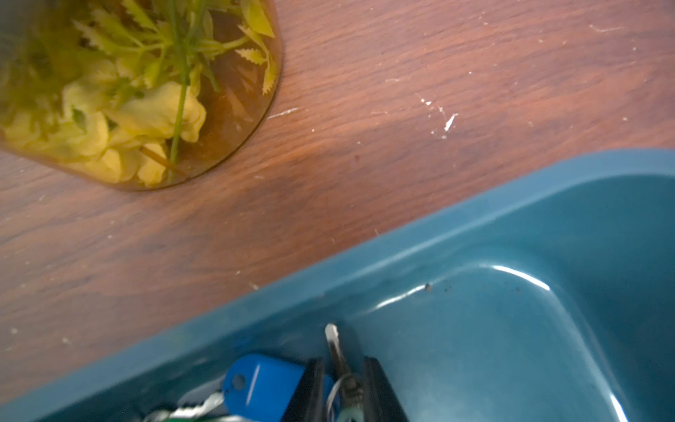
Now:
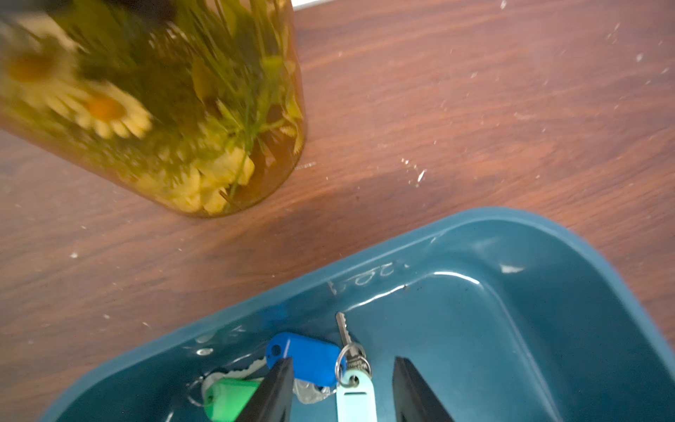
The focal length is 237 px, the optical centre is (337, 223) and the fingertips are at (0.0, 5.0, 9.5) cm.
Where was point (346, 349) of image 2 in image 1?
[340, 382]
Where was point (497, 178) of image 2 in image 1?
[563, 123]
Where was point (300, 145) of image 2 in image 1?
[273, 80]
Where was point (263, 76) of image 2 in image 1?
out of view
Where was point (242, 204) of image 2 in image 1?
[192, 170]
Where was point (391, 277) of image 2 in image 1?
[407, 275]
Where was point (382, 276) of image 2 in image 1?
[394, 276]
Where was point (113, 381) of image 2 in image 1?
out of view
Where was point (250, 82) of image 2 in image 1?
out of view
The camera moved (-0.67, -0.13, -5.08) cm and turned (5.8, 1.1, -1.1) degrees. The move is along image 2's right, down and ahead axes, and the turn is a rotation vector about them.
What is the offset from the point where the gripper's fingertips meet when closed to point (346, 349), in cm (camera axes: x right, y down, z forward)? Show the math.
In image 1: (340, 382)
Lens distortion: small
Without the rotation = (340, 382) rotated by (-5.8, -1.1, 1.1) degrees = (332, 419)
Shift in y = 419 - 349 = 70 px
Pixels from centre = 419 - 223 = 196 px
Depth = (focal length · move down - pixels from centre · move ahead) / shift = (237 · (-0.13) - 196 · (-5.08)) / 70 = (-30.81 - (-995.68)) / 70 = 964.87 / 70 = 13.8 cm
Right of the camera ≈ 0.5 cm
Down from the camera ≈ 6.8 cm
From the fingertips = (right, down, depth) - fingertips = (0.5, 6.8, 13.8) - (0.0, 5.0, 9.5) = (0.5, 1.8, 4.3) cm
Between the fingers? no
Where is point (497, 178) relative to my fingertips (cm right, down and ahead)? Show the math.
In image 1: (563, 123)
Lens distortion: small
Without the rotation = (563, 123) rotated by (-5.8, -1.1, 1.1) degrees = (548, 156)
Shift in x = 548 - 497 = 51 px
Pixels from centre = 548 - 337 = 211 px
Depth = (focal length · move right - pixels from centre · move ahead) / shift = (237 · (-0.67) - 211 · (-5.08)) / 51 = (-158.79 - (-1071.88)) / 51 = 913.09 / 51 = 17.9 cm
Right of the camera ≈ 12.1 cm
Down from the camera ≈ -3.2 cm
From the fingertips = (right, down, depth) - fingertips = (12.1, -3.2, 17.9) - (0.0, 5.0, 9.5) = (12.1, -8.2, 8.4) cm
Between the fingers? no
